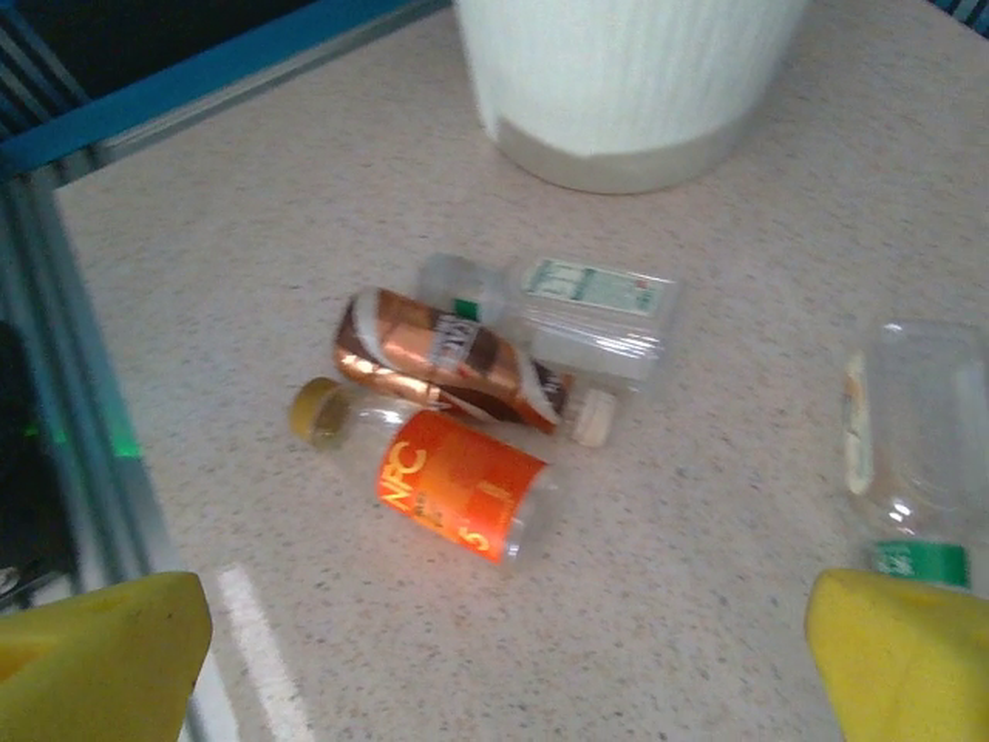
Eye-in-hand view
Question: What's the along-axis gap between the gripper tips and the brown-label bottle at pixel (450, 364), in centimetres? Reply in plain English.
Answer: The brown-label bottle at pixel (450, 364) lies ahead of the gripper tips, along the gripper axis, by 23.4 centimetres.

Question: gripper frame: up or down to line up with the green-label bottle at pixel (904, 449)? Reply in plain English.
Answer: In the gripper's own frame, pointing straight at the green-label bottle at pixel (904, 449) requires the gripper to move down.

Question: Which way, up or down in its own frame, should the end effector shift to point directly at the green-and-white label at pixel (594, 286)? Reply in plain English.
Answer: In the gripper's own frame, the vertical direction toward the green-and-white label at pixel (594, 286) is down.

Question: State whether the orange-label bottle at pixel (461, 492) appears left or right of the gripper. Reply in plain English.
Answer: With respect to the fingers, the orange-label bottle at pixel (461, 492) is located on the left.

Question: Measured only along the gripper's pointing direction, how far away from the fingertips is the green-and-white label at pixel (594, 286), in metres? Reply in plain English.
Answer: The axial distance from the jaws to the green-and-white label at pixel (594, 286) is 0.257 metres.

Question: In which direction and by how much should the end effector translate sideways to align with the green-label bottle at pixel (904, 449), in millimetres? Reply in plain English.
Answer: The lateral offset of the green-label bottle at pixel (904, 449) from the gripper fingertips is 203 millimetres to the right.

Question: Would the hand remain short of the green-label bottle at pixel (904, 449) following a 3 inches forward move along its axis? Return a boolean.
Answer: true

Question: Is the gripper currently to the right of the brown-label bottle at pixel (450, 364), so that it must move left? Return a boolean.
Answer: true

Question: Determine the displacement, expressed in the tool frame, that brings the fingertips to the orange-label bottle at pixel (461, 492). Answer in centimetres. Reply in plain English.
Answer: The TCP reaches the orange-label bottle at pixel (461, 492) after a tool-frame translation of 2.0 centimetres to the left, 11.0 centimetres down and 17.3 centimetres forward.

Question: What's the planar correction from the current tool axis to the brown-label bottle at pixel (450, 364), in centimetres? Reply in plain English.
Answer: The sideways and vertical offset from the gripper's axis to the brown-label bottle at pixel (450, 364) is 2.8 centimetres to the left and 6.9 centimetres down.

